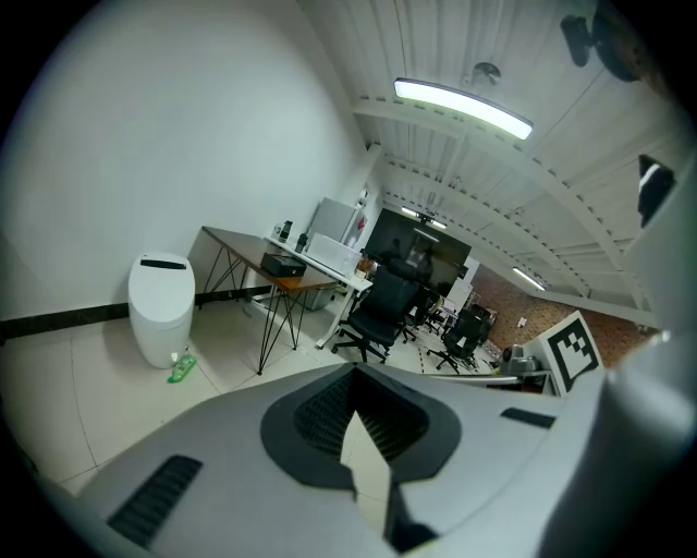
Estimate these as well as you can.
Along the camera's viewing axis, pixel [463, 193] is 101.5 in out.
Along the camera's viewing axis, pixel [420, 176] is 109.7 in out.
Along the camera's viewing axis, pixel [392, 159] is 106.4 in out.
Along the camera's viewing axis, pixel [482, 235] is 144.8 in out.
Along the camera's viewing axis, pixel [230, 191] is 41.0 in out.
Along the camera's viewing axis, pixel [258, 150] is 41.1 in out.
